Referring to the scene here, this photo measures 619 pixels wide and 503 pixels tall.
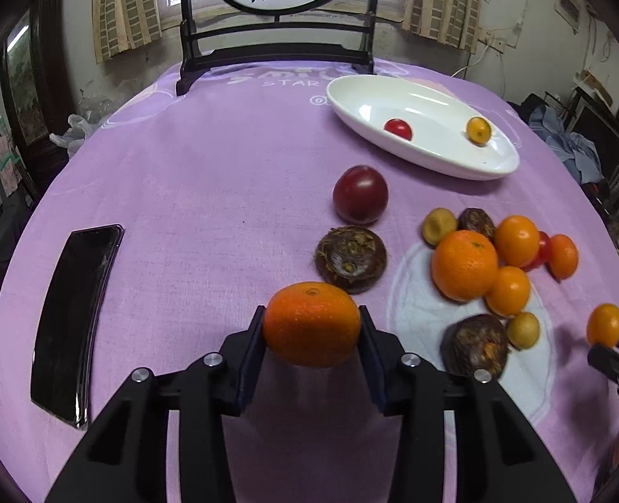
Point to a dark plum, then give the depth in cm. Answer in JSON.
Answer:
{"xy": [359, 194], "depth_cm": 15.0}

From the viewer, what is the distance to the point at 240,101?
0.28 m

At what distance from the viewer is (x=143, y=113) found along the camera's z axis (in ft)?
0.90

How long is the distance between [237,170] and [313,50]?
349 mm

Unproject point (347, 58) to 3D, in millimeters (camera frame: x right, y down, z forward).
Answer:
(72, -364, 364)

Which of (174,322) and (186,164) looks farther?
(186,164)

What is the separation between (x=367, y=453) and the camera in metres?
0.09

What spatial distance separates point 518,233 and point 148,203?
11.07 inches

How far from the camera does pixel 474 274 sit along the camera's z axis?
119 mm

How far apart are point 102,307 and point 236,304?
10.3 cm

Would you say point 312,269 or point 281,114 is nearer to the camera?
point 312,269

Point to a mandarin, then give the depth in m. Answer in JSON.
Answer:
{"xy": [311, 323], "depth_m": 0.095}

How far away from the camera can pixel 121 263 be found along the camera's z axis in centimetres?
14.4

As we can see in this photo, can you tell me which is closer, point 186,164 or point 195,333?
point 195,333

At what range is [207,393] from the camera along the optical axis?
61mm

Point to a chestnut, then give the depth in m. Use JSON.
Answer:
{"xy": [350, 259], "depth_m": 0.136}

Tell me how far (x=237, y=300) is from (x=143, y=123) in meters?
0.30

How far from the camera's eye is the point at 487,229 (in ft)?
0.50

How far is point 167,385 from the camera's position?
69mm

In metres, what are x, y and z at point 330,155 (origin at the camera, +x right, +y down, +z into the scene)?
(0.020, -0.088, 0.216)
